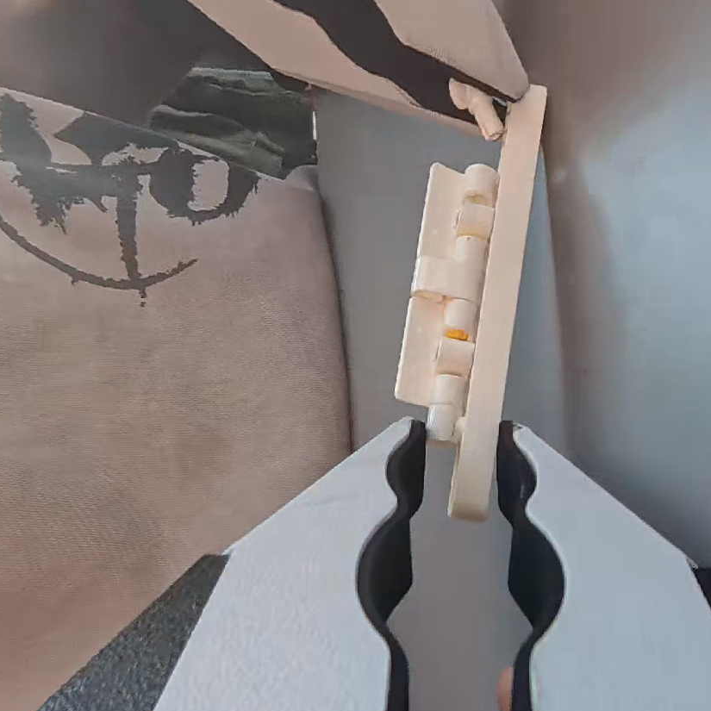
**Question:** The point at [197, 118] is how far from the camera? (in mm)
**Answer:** 530

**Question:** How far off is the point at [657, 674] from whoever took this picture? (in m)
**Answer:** 0.068

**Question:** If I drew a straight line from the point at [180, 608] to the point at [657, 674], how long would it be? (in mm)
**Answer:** 58

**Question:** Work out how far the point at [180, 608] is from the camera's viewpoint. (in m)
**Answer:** 0.086

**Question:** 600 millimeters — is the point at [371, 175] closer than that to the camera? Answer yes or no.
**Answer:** Yes.

